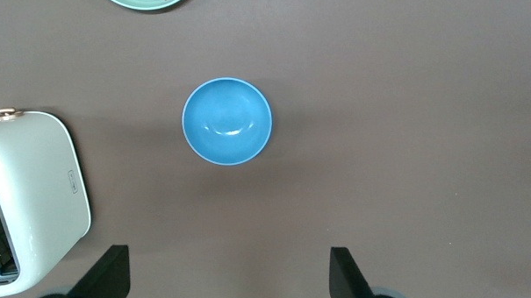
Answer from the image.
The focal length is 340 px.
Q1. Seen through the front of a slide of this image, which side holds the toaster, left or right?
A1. left

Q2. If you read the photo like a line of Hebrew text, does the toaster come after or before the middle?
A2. after

